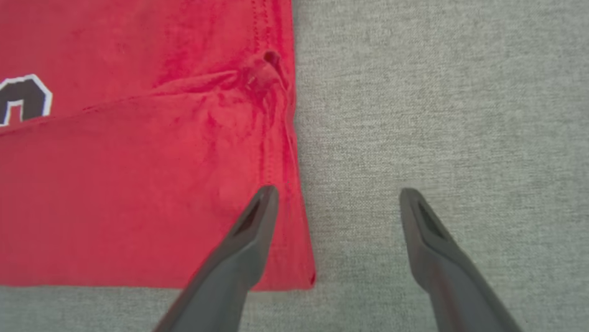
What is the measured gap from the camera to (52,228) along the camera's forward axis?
16.0cm

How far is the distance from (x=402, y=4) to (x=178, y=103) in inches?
4.45

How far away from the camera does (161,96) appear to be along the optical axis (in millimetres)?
149

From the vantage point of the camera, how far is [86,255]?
0.502 ft

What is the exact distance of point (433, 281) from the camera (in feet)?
0.24

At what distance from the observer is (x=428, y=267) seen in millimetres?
76

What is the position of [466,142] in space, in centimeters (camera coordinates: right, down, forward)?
(7.2, -1.0, 12.0)

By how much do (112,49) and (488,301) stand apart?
195 mm

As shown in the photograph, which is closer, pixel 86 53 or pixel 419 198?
pixel 419 198

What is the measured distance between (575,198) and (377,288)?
0.286 ft

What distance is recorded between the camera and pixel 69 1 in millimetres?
180

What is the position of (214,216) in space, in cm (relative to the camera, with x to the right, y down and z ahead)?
(-3.5, 2.2, 13.8)

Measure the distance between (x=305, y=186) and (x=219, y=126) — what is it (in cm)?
4.6

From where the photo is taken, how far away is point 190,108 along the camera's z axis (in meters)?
0.14

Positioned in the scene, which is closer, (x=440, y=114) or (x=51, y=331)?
(x=440, y=114)

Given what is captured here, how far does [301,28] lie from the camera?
0.15m

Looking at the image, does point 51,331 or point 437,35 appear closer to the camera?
point 437,35

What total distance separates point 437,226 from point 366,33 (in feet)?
0.31

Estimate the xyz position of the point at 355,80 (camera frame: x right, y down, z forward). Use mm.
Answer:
(28, -39, 135)

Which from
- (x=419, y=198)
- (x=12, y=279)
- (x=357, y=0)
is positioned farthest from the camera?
(x=12, y=279)

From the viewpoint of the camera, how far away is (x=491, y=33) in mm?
124

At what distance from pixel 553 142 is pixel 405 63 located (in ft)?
0.23

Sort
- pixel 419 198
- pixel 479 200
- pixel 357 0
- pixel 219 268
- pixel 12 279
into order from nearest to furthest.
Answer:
pixel 219 268 < pixel 419 198 < pixel 479 200 < pixel 357 0 < pixel 12 279
